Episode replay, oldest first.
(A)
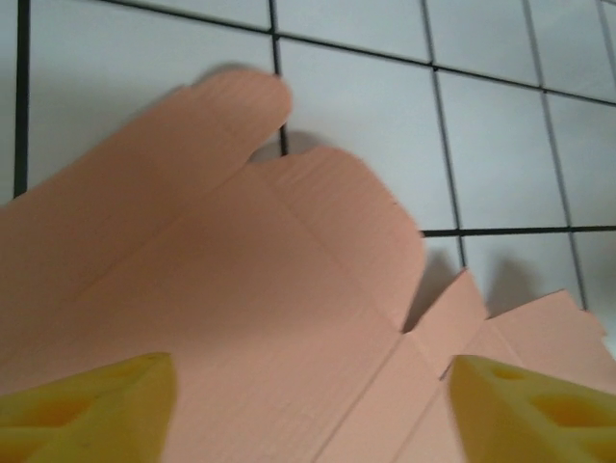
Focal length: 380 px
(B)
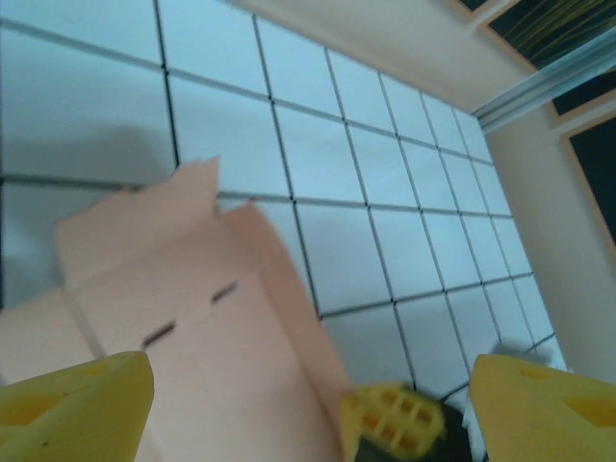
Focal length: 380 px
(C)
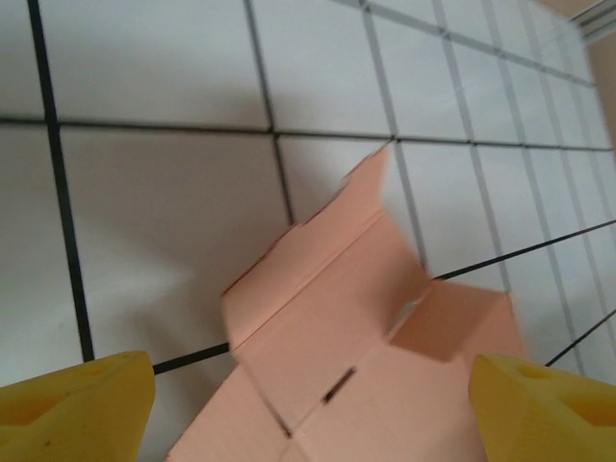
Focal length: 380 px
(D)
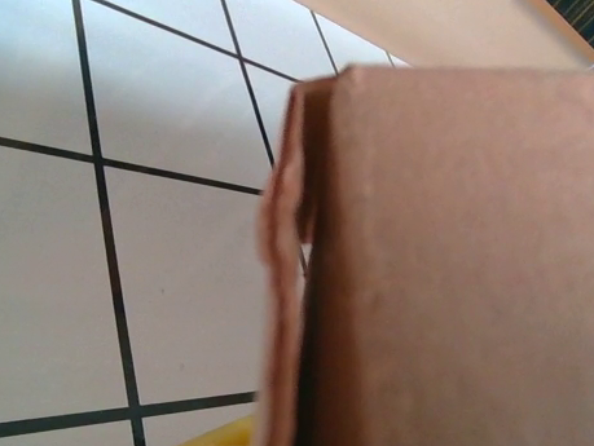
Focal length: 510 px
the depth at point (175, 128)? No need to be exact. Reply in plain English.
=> Somewhere near 24 cm.
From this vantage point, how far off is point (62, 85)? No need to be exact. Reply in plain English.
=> It's about 21 cm away.
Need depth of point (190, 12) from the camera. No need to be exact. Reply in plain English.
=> Looks like 30 cm.
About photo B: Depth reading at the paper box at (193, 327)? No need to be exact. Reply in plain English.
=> It's 23 cm away.
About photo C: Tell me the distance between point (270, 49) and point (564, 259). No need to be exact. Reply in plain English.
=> Close to 36 cm.
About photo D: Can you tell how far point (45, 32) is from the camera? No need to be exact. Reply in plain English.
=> Somewhere near 22 cm.
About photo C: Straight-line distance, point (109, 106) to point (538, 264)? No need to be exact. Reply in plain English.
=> Around 37 cm, point to point.
